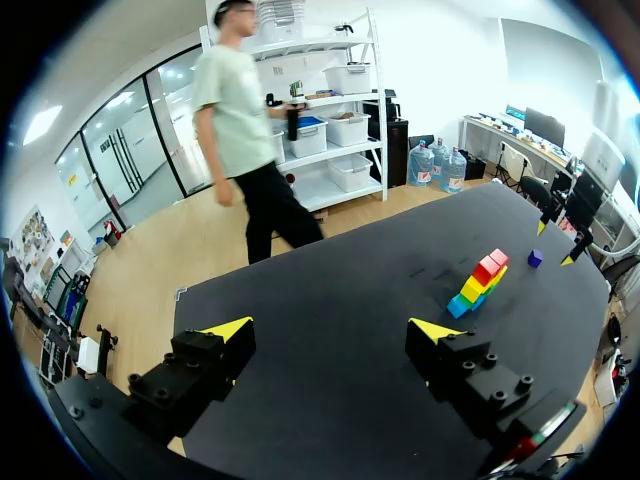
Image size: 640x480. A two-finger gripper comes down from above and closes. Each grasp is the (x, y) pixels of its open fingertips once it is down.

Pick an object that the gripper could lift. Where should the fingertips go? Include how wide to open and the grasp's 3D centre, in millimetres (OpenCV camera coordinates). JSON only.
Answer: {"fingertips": [[480, 259], [496, 288]], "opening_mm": 62, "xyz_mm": [254, 47, 264]}

